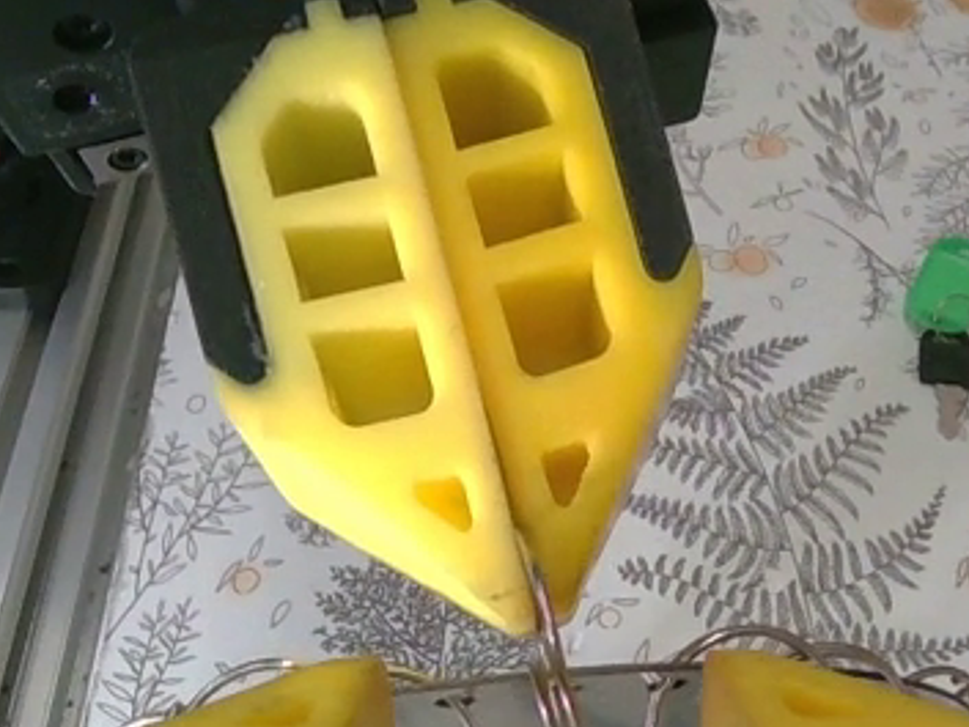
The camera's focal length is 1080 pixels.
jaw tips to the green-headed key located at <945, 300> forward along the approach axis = 0.242 meters
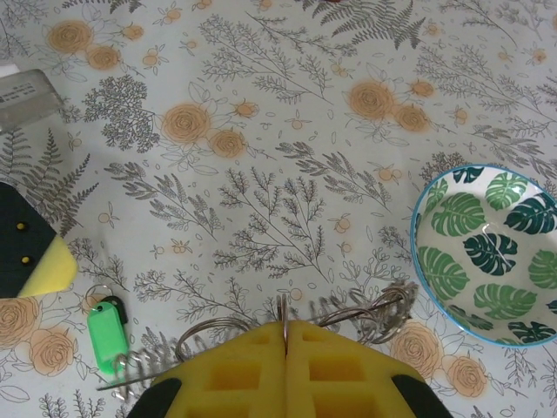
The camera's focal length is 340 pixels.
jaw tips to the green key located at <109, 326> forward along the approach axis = 0.108 meters
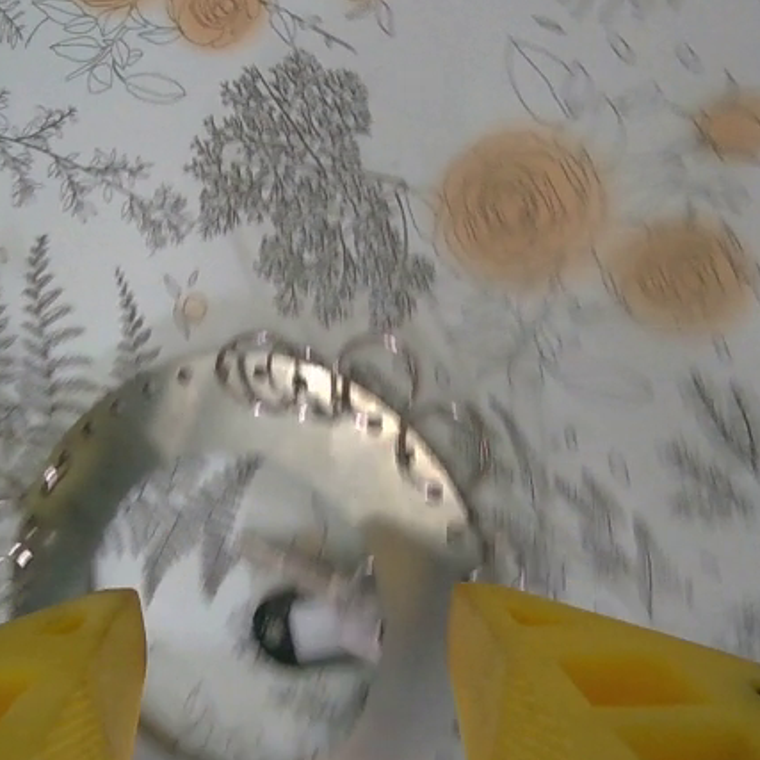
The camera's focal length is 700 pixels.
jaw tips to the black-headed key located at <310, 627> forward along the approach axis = 0.069 meters
